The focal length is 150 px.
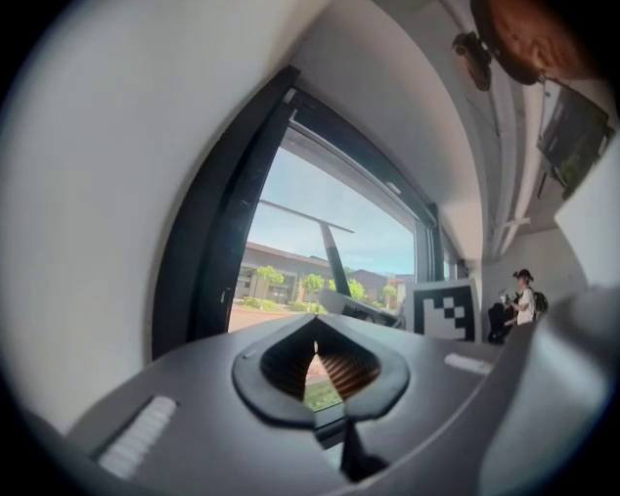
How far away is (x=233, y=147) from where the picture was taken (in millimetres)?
182

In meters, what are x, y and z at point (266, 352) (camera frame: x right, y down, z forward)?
(-0.021, 0.050, 0.061)

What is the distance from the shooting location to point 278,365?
67mm

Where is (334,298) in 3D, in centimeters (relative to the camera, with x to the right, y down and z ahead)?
(3.7, 7.5, 21.0)

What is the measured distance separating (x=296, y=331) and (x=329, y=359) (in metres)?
0.035

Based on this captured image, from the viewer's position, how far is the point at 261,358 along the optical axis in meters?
0.057

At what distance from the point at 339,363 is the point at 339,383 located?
0.71 inches

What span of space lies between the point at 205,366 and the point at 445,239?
3.900ft

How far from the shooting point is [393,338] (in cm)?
6.7

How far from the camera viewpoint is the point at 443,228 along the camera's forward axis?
0.744 meters

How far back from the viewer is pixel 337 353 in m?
0.080

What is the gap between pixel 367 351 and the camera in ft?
0.199

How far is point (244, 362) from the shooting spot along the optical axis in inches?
2.05

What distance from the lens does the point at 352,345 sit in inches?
2.73

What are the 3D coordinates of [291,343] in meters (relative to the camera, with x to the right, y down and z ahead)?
(-0.011, 0.057, 0.079)

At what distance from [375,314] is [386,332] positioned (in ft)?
0.302

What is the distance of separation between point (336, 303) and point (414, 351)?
0.152m
